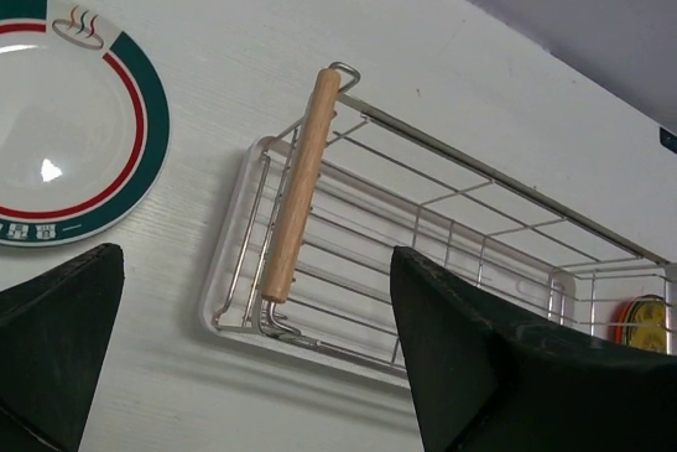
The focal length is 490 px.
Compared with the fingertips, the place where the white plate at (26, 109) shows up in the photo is higher.
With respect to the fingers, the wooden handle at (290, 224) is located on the right.
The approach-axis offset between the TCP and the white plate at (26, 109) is 21cm.
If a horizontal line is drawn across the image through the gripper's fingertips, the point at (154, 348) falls below it.
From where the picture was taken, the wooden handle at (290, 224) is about 26cm away.
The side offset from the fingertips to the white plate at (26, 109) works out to 19cm left.
